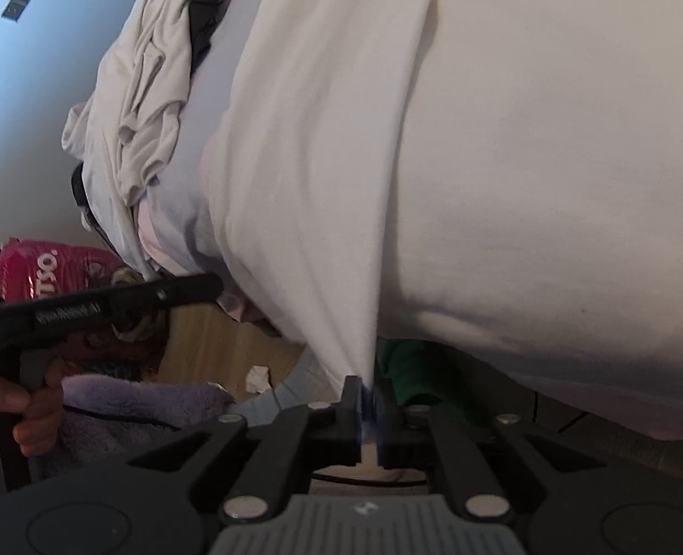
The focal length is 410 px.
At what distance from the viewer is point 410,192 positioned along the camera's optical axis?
0.130 m

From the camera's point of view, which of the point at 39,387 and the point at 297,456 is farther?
the point at 39,387

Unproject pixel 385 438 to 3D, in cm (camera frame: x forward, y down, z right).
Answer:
(8.5, 3.5, 0.9)

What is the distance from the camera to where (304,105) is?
0.156 metres

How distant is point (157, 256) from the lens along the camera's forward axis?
0.328 m

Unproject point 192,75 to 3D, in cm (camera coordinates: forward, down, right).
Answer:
(32.5, -18.5, -13.9)

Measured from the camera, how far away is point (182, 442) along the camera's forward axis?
6.8 centimetres

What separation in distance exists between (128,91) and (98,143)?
76mm

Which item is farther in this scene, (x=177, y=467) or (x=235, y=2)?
(x=235, y=2)

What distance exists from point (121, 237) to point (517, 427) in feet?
1.257

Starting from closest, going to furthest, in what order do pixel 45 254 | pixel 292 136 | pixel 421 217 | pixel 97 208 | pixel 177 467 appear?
pixel 177 467, pixel 421 217, pixel 292 136, pixel 97 208, pixel 45 254

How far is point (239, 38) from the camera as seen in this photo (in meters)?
0.265

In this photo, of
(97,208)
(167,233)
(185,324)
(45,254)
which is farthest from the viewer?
(185,324)

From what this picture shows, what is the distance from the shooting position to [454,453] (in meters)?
0.066

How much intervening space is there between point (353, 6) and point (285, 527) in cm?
19.1

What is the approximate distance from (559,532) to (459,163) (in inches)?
4.14

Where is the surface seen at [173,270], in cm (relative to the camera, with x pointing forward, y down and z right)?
(32.1, -0.6, -14.0)

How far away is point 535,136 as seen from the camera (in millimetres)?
104

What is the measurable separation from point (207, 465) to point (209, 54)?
349 millimetres

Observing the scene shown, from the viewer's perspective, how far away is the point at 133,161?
1.055 feet

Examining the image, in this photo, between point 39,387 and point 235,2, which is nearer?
point 39,387

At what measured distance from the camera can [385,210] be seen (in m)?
0.131

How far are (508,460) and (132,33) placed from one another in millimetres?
502
